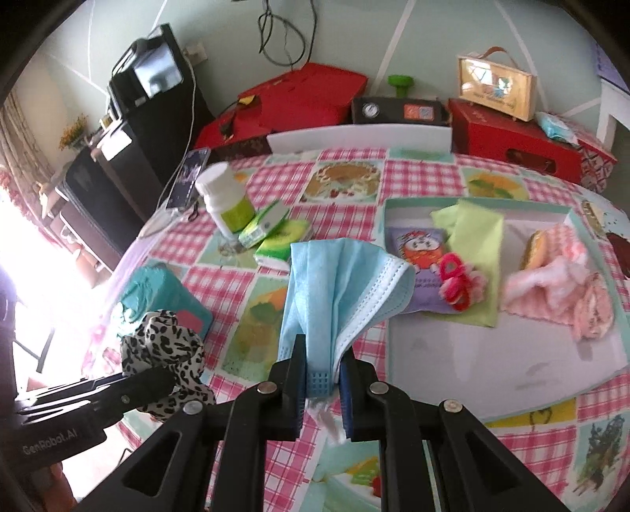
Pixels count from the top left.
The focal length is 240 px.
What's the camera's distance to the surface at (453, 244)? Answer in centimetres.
Approximately 20.7 cm

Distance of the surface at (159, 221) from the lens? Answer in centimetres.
Approximately 43.4 cm

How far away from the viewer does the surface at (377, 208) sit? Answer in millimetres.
Approximately 294 mm

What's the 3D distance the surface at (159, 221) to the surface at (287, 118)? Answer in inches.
Approximately 14.2 in

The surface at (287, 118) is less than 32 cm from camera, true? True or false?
False

